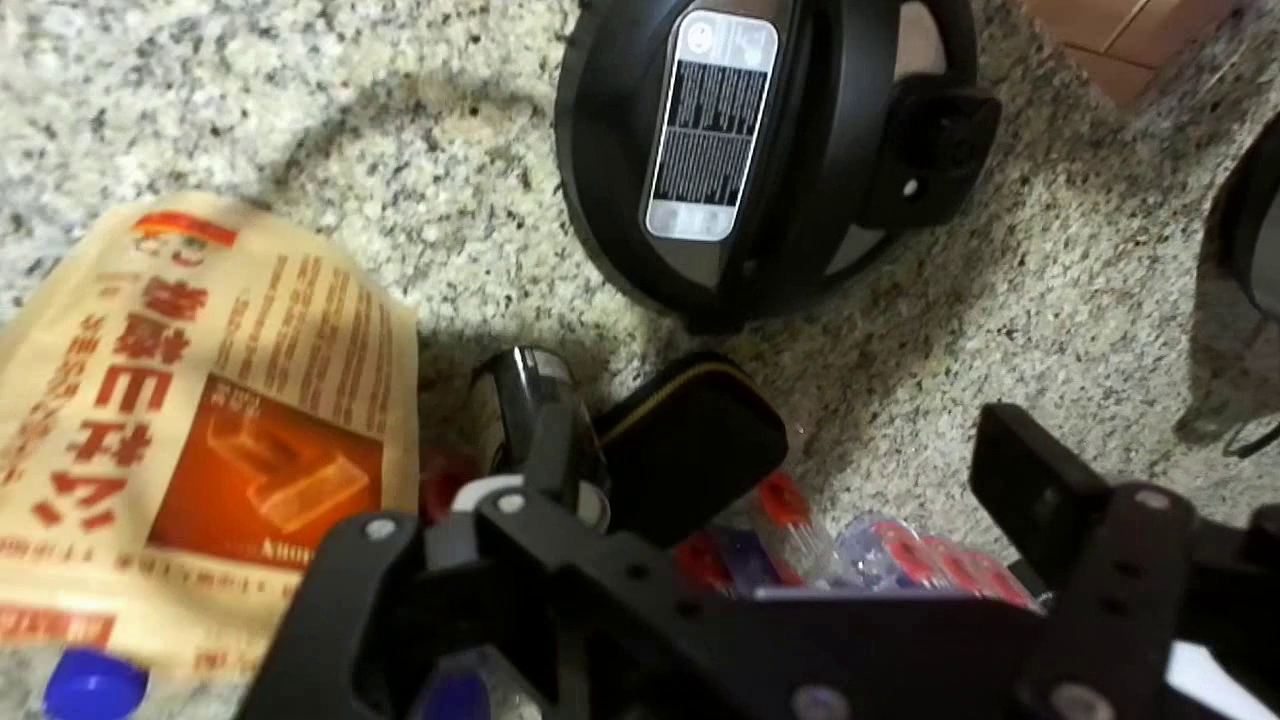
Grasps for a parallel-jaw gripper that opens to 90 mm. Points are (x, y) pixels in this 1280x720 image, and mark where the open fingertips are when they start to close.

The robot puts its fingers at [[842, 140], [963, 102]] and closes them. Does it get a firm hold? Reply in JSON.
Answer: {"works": false, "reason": "finger_hits_object"}

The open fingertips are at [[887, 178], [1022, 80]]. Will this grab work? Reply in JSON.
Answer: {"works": true}

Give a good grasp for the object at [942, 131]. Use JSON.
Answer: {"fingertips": [[893, 150], [1010, 120]]}

